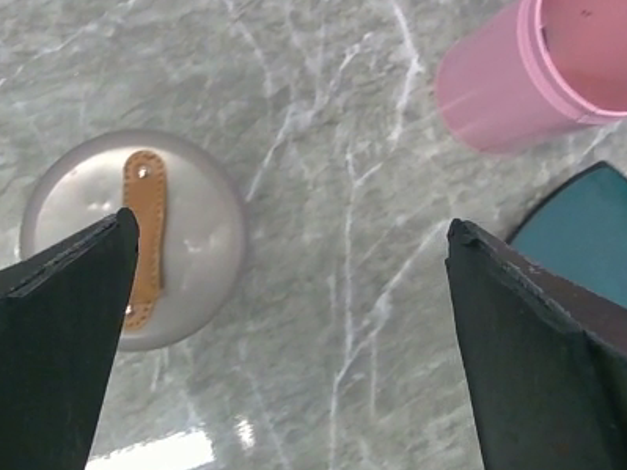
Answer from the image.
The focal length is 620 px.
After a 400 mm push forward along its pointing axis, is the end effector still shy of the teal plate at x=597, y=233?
no

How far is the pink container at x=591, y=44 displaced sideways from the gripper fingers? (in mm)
207 mm to the right

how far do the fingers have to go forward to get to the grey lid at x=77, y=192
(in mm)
86 mm

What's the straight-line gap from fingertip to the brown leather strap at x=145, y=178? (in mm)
157 mm

